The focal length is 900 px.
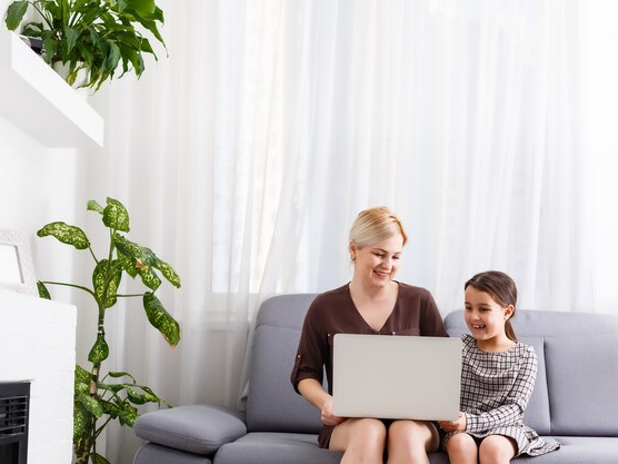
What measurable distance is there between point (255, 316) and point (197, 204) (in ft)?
1.70

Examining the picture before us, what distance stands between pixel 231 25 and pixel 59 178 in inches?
38.8

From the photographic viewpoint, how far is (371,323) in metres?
2.84

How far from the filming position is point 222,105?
12.4ft

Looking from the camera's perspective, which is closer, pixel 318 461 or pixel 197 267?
pixel 318 461

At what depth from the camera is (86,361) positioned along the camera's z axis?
3707mm

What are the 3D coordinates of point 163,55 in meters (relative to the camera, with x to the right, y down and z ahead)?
(-0.61, -0.74, 3.78)

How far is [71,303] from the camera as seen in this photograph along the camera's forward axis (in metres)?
3.63

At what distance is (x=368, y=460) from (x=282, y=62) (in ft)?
6.18

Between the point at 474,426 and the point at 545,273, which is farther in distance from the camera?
the point at 545,273

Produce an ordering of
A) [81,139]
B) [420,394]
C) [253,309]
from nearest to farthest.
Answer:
1. [420,394]
2. [81,139]
3. [253,309]

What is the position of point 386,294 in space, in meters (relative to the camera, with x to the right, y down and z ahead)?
(0.25, 0.20, 2.89)

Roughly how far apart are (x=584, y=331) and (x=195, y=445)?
1591 millimetres

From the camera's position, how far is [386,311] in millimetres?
2857

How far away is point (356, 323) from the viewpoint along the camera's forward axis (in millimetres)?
2829

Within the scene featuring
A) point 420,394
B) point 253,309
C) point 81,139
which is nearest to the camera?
point 420,394

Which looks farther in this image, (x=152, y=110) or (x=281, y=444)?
(x=152, y=110)

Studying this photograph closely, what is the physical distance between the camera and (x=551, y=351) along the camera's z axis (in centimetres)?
338

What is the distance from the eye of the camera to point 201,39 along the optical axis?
3.75m

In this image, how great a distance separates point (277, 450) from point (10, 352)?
895mm

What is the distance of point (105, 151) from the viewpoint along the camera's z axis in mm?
3735

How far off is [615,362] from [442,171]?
1.01 metres

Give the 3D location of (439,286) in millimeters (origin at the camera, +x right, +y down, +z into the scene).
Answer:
(534, 223, 3673)
